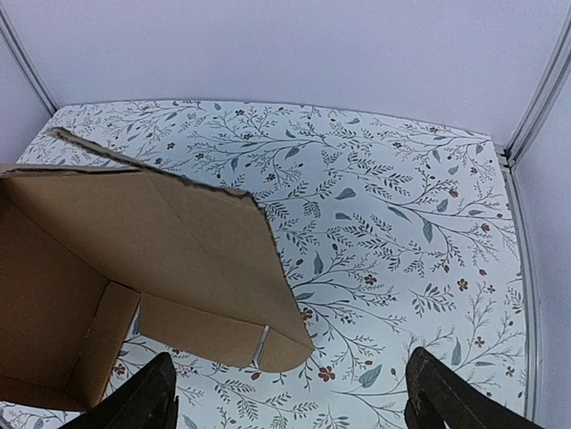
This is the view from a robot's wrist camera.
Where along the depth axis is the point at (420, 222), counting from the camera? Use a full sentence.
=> The image puts the point at (420, 222) at a depth of 40.1 centimeters.
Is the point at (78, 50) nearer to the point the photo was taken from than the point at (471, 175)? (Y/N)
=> N
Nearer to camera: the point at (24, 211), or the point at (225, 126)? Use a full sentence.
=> Checking the point at (24, 211) against the point at (225, 126), the one with less depth is the point at (24, 211).
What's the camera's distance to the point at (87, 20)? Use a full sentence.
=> The camera sees the point at (87, 20) at a depth of 45.8 centimeters.
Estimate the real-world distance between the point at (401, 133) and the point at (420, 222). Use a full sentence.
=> Going straight from the point at (401, 133) to the point at (420, 222) covers 18.4 centimeters.
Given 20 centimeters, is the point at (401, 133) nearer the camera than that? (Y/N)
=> N
